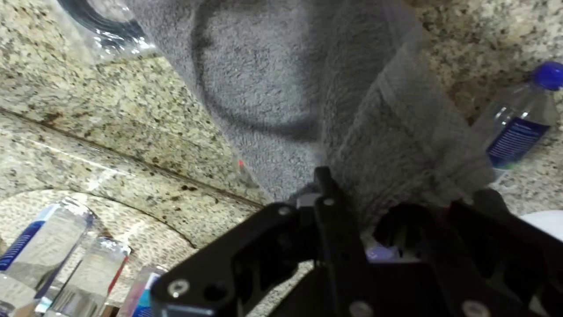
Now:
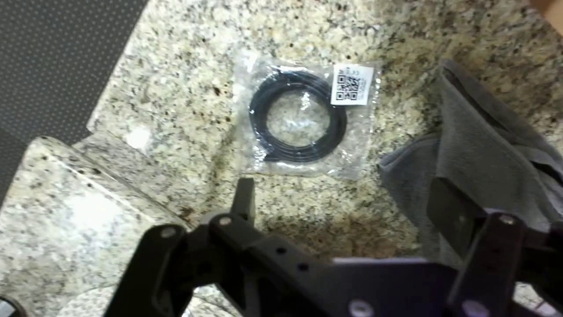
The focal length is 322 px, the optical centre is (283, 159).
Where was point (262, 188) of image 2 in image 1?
[126, 79]
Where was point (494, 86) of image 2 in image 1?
out of view
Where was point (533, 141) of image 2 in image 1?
out of view
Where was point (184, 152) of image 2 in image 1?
[35, 57]
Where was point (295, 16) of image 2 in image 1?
out of view
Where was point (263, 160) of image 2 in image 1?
[108, 47]
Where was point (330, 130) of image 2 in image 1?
out of view
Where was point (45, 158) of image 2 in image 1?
out of view
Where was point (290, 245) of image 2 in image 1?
on the gripper
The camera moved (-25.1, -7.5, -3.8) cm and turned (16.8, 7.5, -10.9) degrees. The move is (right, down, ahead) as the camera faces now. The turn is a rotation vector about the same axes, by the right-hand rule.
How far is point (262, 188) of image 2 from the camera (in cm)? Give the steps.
Match in image 1: (126, 79)
Lens distortion: small
Corrected for the turn = (126, 79) rotated by (-16.8, -7.5, 10.9) degrees = (88, 139)
Parallax in x = 88 − 262 = -174 px
Pixels from centre = 88 − 283 = -195 px
Depth = (focal length × move right − pixels from centre × move ahead) / parallax = (322 × (-25.1) − (-195) × (-3.8)) / (-174) = (-8082.2 − 741) / (-174) = -8823.2 / (-174) = 50.7 cm
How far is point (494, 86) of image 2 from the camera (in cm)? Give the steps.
Match in image 1: out of view, so can't triangulate
Depth ≈ 41.6 cm
